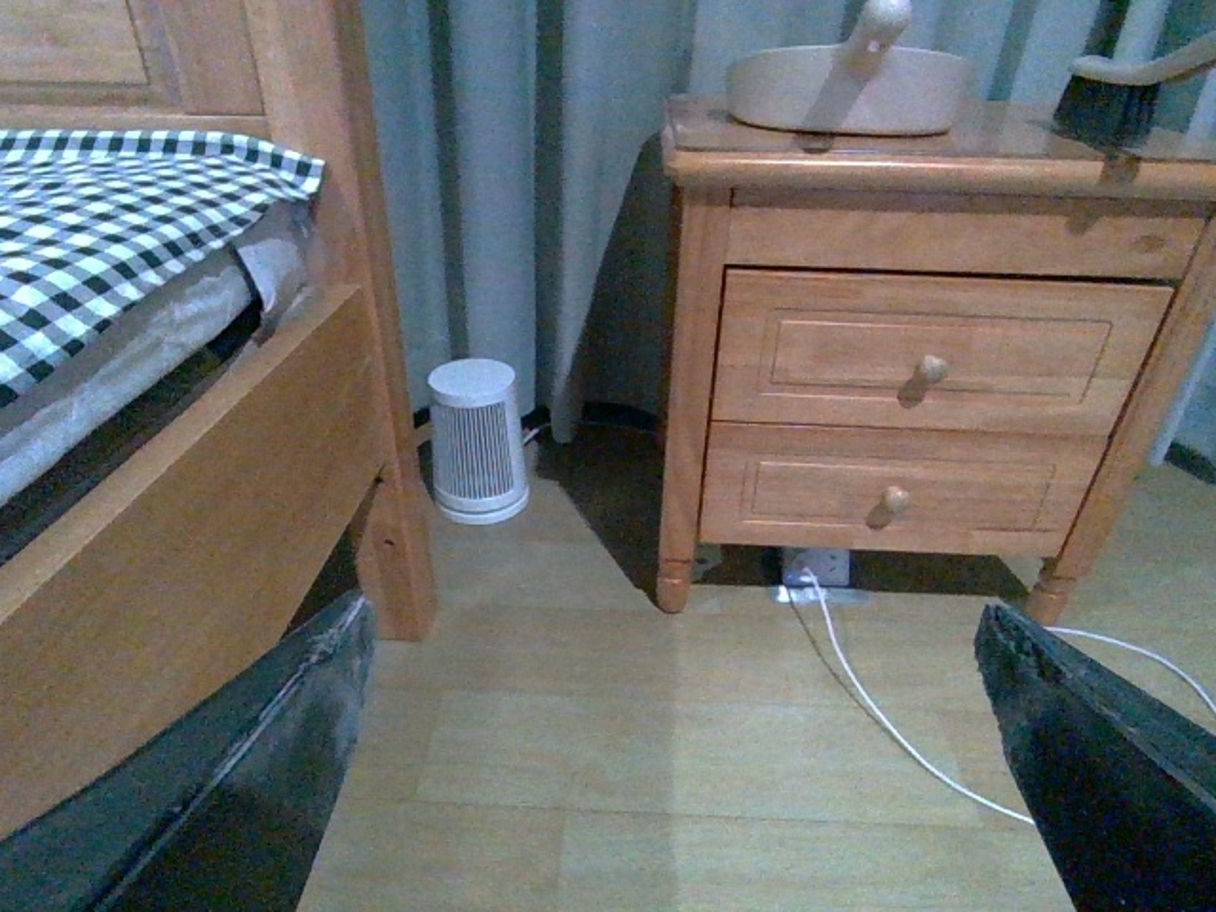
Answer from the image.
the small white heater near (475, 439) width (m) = 0.124
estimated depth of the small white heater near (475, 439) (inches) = 38.4
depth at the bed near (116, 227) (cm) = 38.1
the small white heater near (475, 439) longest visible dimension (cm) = 22.6
